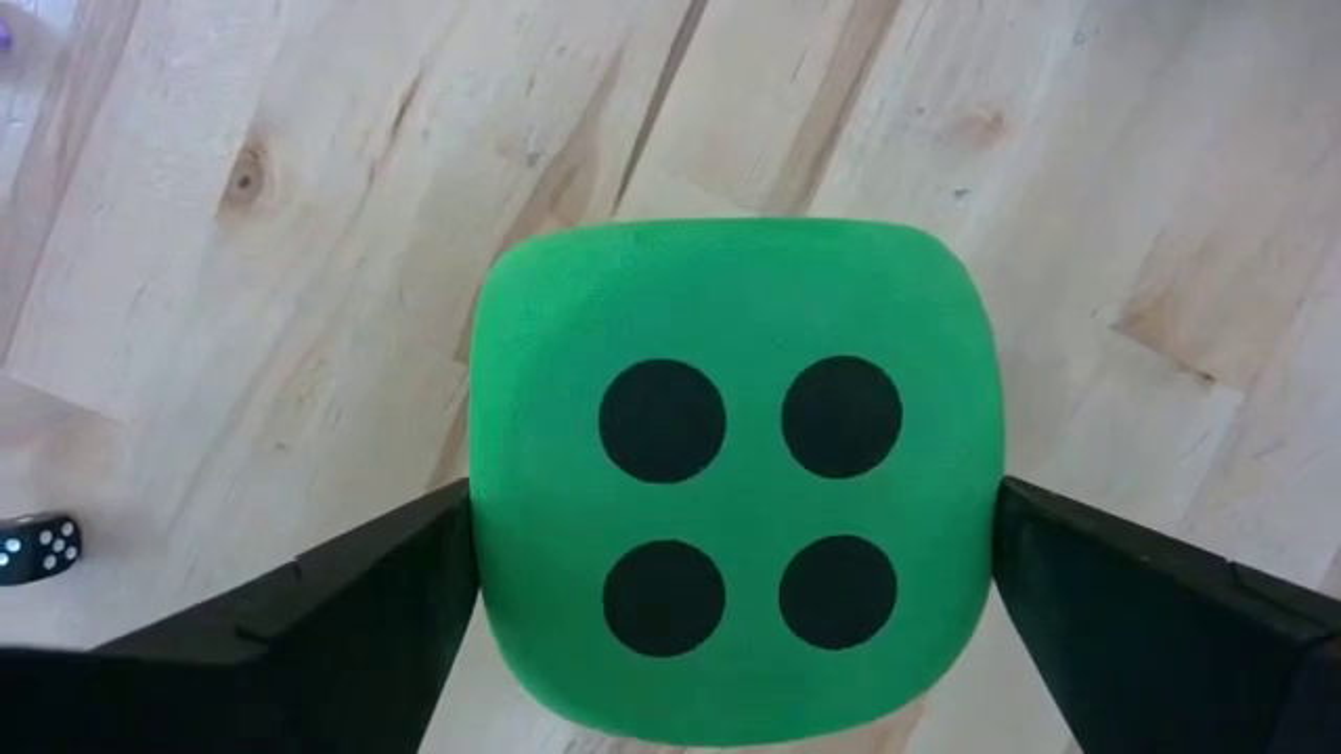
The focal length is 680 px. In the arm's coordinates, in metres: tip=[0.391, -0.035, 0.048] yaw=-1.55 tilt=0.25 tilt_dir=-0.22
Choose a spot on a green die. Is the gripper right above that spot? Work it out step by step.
Green die: pixel (738, 384)
Going straight down, the gripper lands at: (739, 500)
Offset right in the picture: about -0.003 m
Offset up in the picture: about 0.021 m
Picture right, in the arm's axes = (cos(yaw), sin(yaw)) = (cos(-1.55), sin(-1.55)) = (0.021, -1.000)
Picture up, in the arm's axes = (-sin(yaw), cos(yaw)) = (1.000, 0.021)
Move = offset right * picture right + offset up * picture up = -0.003 * (0.021, -1.000) + 0.021 * (1.000, 0.021) = (0.021, 0.003) m
Goal = tip + move = (0.391, -0.035) + (0.021, 0.003) = (0.412, -0.032) m
Length of the move = sqrt(0.021^2 + 0.003^2) = 0.021 m
Lined up (within 0.02 m)? 0.021 >= 0.02, so no
